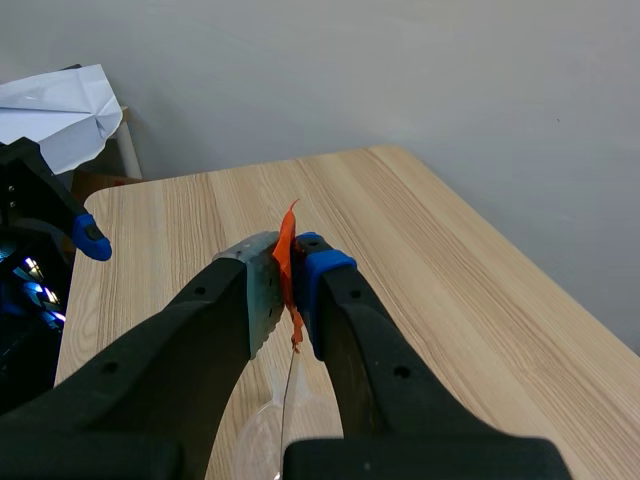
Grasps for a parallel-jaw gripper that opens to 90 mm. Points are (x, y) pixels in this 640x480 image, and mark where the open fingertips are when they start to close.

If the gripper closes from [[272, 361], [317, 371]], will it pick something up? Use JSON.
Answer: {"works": true}

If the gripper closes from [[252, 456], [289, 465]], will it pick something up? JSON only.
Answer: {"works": false, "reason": "misses"}

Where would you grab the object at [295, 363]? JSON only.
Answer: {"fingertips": [[273, 393], [308, 392]]}

